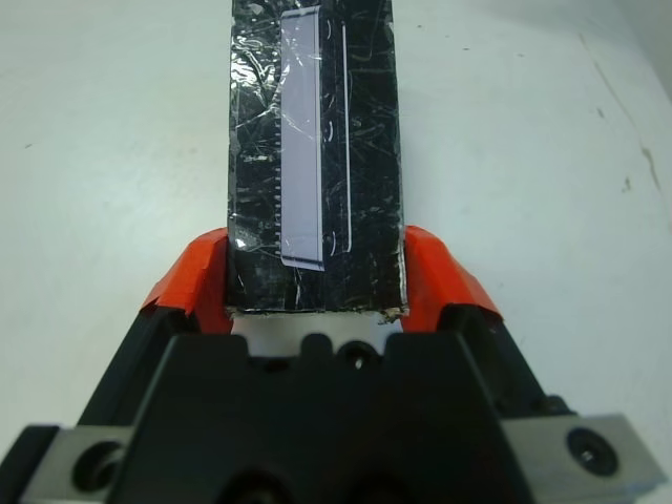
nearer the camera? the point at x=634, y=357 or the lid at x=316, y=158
the lid at x=316, y=158

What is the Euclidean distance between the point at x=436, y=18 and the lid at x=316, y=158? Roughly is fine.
163 mm

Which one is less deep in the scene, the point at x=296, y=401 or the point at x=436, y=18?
the point at x=296, y=401

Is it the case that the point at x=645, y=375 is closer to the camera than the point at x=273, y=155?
no

